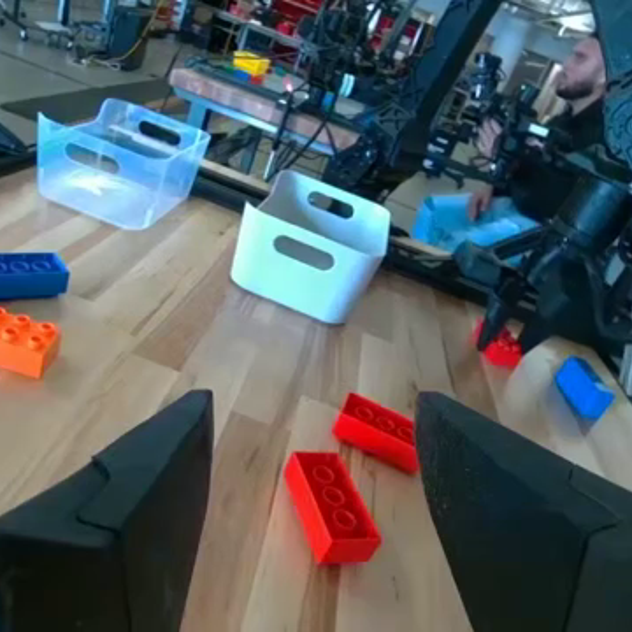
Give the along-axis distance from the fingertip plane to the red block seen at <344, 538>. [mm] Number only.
145
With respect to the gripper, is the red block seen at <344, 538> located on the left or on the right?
right
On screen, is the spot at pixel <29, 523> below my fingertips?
yes
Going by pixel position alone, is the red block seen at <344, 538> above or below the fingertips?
below
